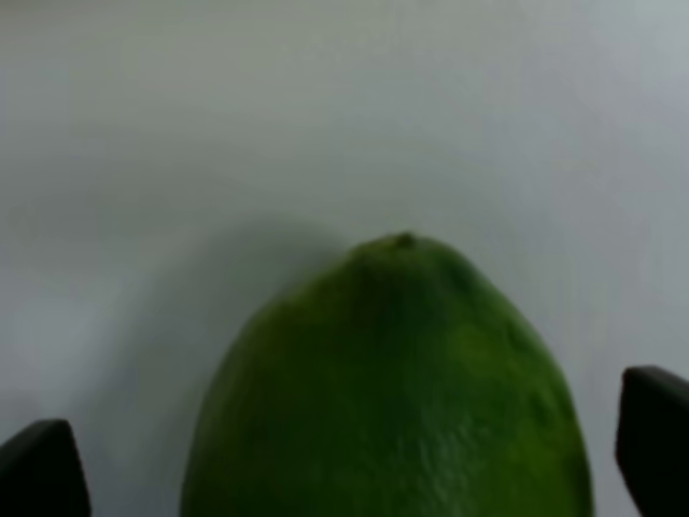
Measured from the camera, pixel (245, 313) is 6.0 in away.
From the viewpoint of this photo, pixel (240, 247) is 5.9 in away.
Along the camera's viewing axis, pixel (609, 211) is 5.7 in out.
The estimated depth of pixel (204, 200) from the camera is 5.8 in.
The estimated depth of pixel (111, 167) from the camera is 5.8 in.
Pixel (240, 247) and pixel (382, 38) sit about 2.2 in from each other.
Seen from the camera, pixel (382, 38) lies at a depth of 5.5 in.
